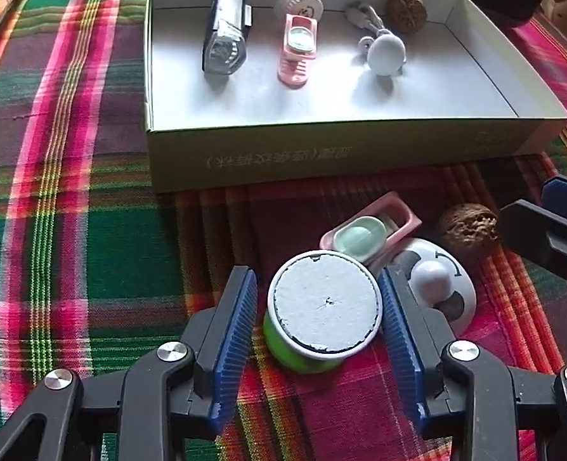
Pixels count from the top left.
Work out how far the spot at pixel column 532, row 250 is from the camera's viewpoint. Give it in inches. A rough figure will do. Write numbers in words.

five inches

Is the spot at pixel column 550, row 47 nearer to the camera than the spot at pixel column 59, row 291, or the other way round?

the spot at pixel column 59, row 291

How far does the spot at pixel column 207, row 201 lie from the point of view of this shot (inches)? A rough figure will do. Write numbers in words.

six inches

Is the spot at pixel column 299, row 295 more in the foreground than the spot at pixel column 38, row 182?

yes

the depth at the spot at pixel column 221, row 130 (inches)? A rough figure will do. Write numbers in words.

five inches

